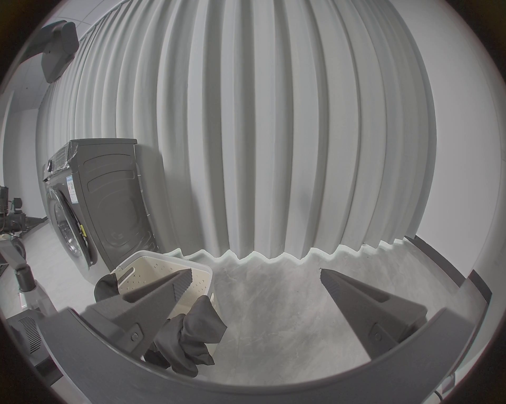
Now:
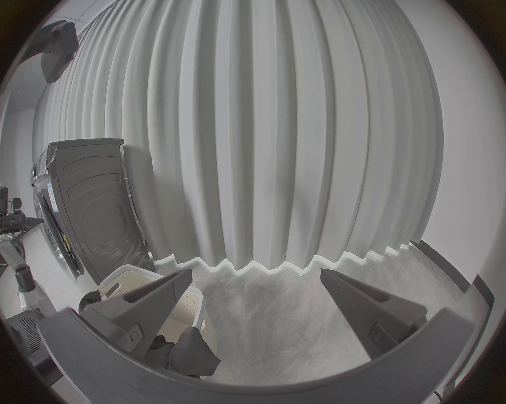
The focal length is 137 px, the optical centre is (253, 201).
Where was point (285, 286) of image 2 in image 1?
[284, 274]
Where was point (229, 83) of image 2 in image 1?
[233, 91]
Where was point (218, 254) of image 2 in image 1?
[222, 244]
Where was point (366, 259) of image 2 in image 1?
[360, 252]
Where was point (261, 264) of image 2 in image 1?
[261, 254]
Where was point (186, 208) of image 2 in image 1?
[194, 203]
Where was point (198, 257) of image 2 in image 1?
[203, 249]
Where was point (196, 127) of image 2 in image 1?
[204, 130]
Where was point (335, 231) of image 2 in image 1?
[329, 224]
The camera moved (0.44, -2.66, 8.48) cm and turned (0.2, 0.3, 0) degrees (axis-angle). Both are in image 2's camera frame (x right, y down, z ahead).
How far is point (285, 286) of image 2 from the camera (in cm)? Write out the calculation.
Match in image 1: (284, 274)
Lens distortion: too large to triangulate
Estimated depth ~ 69.8 cm
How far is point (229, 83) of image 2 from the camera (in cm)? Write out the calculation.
Match in image 1: (233, 91)
Lens distortion: too large to triangulate
Estimated depth ~ 47.7 cm
